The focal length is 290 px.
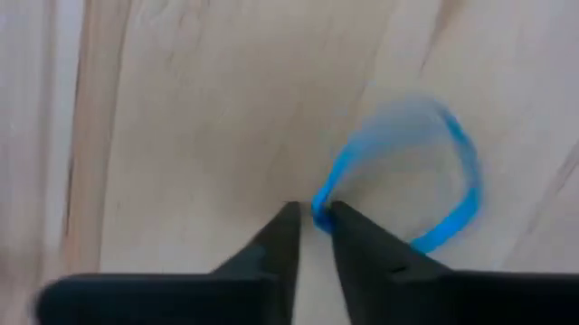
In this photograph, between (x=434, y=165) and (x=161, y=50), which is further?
(x=434, y=165)

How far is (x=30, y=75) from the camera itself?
0.087m

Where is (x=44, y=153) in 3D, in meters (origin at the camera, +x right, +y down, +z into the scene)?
(-0.080, -0.004, 0.094)

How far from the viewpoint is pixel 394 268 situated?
60 millimetres

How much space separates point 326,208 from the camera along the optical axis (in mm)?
109

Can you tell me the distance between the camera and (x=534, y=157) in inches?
4.49

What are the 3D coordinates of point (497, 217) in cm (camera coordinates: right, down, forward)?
(8.6, 2.2, 12.1)

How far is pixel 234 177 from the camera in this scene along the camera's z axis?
0.104 metres

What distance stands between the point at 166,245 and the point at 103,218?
0.023 meters

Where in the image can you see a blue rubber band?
(412, 176)

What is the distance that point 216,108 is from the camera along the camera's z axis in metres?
0.096

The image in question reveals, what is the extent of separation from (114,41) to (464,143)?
12.3 cm

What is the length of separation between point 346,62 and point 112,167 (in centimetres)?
8.5

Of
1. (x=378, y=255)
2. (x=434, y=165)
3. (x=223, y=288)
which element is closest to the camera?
(x=223, y=288)

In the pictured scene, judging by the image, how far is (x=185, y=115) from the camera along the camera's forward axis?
0.313ft

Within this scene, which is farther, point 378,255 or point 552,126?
point 552,126

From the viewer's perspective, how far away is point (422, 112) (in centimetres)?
10.3

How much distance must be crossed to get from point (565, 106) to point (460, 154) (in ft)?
0.142
